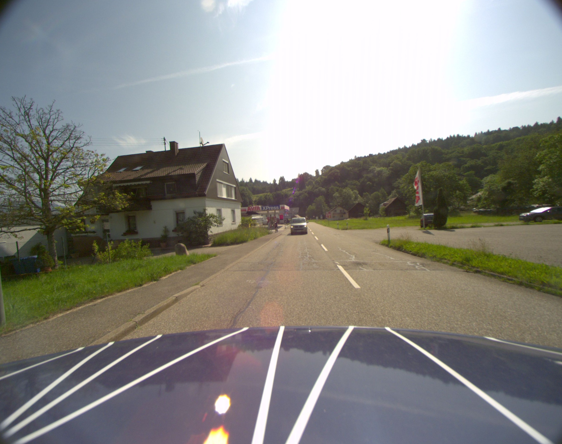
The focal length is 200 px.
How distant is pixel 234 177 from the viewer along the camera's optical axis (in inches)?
977

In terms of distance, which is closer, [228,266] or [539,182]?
[228,266]

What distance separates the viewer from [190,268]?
755 cm

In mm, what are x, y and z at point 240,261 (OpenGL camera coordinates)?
(-1741, -1677, -8720)

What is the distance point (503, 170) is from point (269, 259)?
57933 millimetres

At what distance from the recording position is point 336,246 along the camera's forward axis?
1300 centimetres

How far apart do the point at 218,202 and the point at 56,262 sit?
39.4 feet

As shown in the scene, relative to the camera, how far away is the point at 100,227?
2007 cm

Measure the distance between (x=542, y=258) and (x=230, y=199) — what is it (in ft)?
72.7

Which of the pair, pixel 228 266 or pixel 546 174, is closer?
pixel 228 266

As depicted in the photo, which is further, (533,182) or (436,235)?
(533,182)

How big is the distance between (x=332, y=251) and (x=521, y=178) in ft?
173

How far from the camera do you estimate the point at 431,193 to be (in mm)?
55816

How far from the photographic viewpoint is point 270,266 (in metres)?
7.74

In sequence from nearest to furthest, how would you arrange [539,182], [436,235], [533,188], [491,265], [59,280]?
[491,265] → [59,280] → [436,235] → [539,182] → [533,188]

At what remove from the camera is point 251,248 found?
42.9 feet

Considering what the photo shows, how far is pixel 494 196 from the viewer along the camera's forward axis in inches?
1489

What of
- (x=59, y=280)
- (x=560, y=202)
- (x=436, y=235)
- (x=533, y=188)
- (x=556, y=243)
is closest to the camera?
(x=59, y=280)

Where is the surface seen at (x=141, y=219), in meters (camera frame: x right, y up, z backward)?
(-13.16, 0.24, -19.34)

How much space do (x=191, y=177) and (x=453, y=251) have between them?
60.9 feet

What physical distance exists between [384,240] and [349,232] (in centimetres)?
817

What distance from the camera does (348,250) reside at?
37.1 feet

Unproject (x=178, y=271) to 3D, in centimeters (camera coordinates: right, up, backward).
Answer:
(-339, -165, -679)
